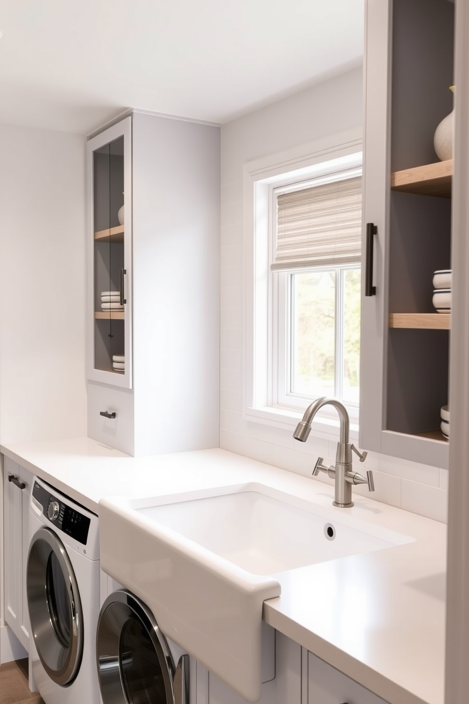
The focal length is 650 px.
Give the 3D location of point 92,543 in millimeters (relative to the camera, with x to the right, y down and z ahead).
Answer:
(-469, 631, 2146)

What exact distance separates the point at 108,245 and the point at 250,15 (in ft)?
4.57

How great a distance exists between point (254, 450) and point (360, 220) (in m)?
1.10

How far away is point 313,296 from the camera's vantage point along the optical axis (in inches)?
107

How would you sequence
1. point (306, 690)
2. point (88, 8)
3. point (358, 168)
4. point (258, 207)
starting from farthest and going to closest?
point (258, 207), point (358, 168), point (88, 8), point (306, 690)

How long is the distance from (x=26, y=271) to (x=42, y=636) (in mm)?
1621

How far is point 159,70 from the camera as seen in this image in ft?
7.83

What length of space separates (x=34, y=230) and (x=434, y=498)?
7.20 ft

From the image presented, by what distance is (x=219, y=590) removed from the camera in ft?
4.86

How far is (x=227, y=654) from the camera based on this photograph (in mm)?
1450

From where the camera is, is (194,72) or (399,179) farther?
(194,72)

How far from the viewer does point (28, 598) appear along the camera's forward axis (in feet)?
8.77

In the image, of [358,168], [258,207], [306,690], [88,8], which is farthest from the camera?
[258,207]

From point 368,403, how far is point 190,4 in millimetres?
1256

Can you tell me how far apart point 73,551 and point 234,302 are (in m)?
1.31

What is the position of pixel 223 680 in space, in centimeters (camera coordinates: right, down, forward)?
(-3, 74, 147)

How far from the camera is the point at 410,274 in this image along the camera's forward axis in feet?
4.86

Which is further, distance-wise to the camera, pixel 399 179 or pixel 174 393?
pixel 174 393

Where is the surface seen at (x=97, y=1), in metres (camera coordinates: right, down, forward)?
(-0.39, -1.00, 1.86)

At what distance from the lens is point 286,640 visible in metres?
1.41

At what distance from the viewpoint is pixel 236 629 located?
1.42 m

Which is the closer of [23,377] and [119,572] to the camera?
[119,572]

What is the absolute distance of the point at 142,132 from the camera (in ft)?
9.33
